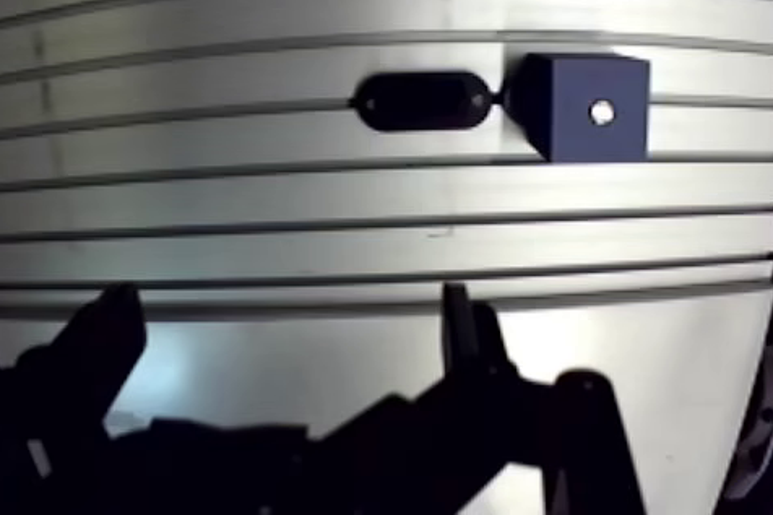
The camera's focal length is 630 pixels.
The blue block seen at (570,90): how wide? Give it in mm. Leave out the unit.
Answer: 74
